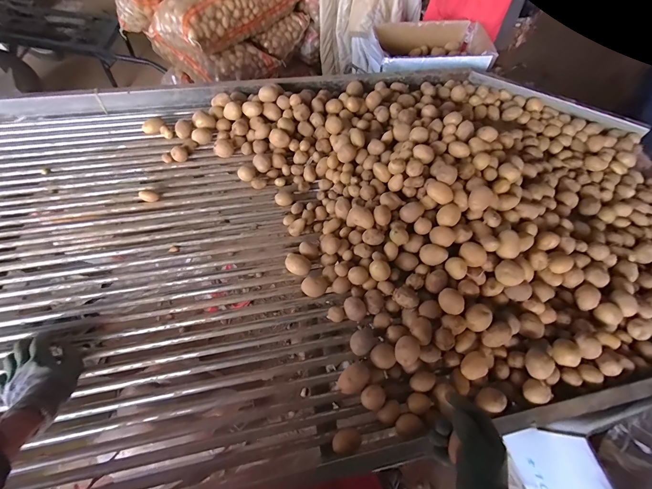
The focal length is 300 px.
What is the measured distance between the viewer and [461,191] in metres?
0.630

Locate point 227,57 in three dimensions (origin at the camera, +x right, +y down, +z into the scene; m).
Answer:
(-0.447, -0.850, 1.359)

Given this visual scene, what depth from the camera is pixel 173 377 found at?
543 mm

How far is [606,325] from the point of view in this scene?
59.0 centimetres

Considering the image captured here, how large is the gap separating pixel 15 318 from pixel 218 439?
46.8cm

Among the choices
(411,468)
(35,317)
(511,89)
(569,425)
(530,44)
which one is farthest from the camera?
(530,44)

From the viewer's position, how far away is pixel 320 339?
594 millimetres

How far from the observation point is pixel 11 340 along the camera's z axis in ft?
1.839

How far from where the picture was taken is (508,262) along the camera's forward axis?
57.9cm

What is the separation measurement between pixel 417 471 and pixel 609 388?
0.808 meters

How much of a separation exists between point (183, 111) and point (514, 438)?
122.9 cm

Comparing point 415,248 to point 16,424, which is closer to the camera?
point 16,424

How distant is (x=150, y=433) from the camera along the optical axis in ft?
1.653

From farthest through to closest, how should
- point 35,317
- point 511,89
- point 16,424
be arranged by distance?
point 511,89 → point 35,317 → point 16,424

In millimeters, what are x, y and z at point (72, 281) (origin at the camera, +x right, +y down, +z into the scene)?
(-524, 76, 619)

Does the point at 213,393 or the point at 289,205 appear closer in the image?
the point at 213,393

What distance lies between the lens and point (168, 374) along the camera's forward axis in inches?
21.40

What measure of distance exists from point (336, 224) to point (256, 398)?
383 millimetres

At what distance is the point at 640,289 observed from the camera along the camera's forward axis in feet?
2.100

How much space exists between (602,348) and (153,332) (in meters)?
0.843

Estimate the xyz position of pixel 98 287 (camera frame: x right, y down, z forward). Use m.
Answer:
(-0.469, 0.088, 0.617)

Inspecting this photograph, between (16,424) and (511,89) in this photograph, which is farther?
(511,89)

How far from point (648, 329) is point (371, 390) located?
1.827 ft
